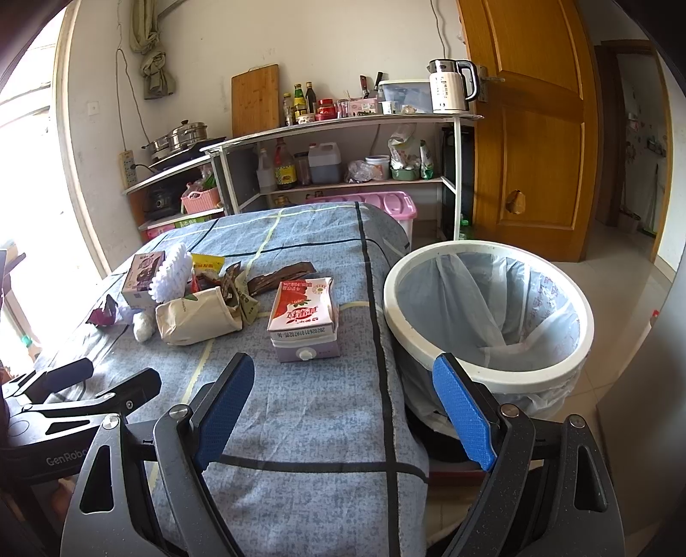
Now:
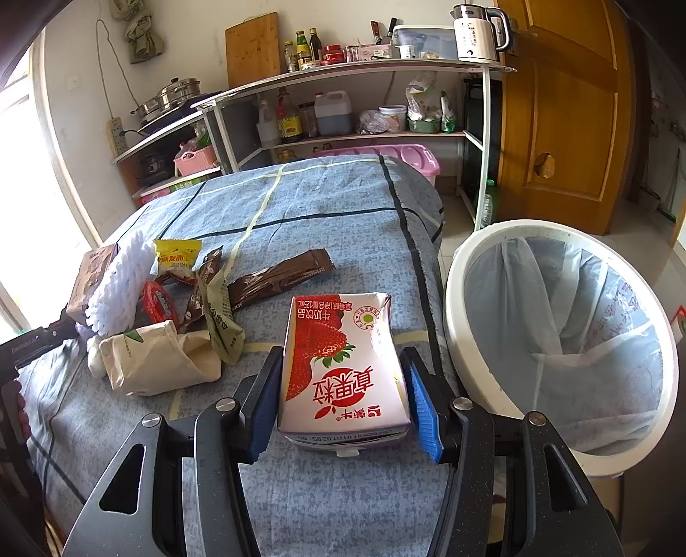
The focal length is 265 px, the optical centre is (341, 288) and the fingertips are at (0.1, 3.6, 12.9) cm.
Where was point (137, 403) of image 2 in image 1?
[176, 351]
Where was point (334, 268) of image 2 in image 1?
[315, 272]
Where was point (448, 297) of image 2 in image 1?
[385, 286]
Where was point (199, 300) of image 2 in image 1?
[227, 290]
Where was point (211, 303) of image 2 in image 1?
[237, 288]
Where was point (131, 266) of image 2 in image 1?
[179, 264]
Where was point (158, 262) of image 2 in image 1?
[194, 267]
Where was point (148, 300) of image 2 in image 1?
[194, 285]
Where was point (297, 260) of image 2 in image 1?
[292, 267]
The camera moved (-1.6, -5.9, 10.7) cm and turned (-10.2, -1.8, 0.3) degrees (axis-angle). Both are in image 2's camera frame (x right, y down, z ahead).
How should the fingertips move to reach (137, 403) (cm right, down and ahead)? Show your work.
Match in image 1: (176, 351)
Lens distortion: too large to triangulate
Depth by eye ≈ 13.4 cm
Right of the camera ≈ -14.6 cm
Down from the camera ≈ 8.3 cm
From the fingertips = (right, down, depth) - fingertips = (-14.6, 8.3, 13.4) - (0.1, 3.6, 12.9) = (-14.7, 4.7, 0.5) cm
Between the fingers? no
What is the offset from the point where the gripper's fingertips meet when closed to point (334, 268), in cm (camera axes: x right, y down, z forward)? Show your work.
Match in image 1: (315, 272)
Lens distortion: small
With the camera's turn undone = (315, 272) rotated by (10.2, 1.8, -0.3) degrees = (323, 224)
Shift in y = 224 - 268 = -44 px
Pixels from centre = 224 - 288 = -64 px
Depth = (focal length * move down - pixels from centre * move ahead) / shift = (265 * (-5.9) - (-64) * 10.7) / (-44) = (-1563.5 - (-684.8)) / (-44) = -878.7 / (-44) = 20.0 cm
Right of the camera = (x - centre x) * depth / focal length = (334 - 341) * 20.0 / 265 = -0.5 cm
Down from the camera = (y - centre y) * depth / focal length = (268 - 288) * 20.0 / 265 = -1.5 cm
From the fingertips = (right, down, depth) - fingertips = (-0.5, -1.5, 20.0) - (0.1, 3.6, 12.9) = (-0.6, -5.1, 7.1) cm
Between the fingers? no
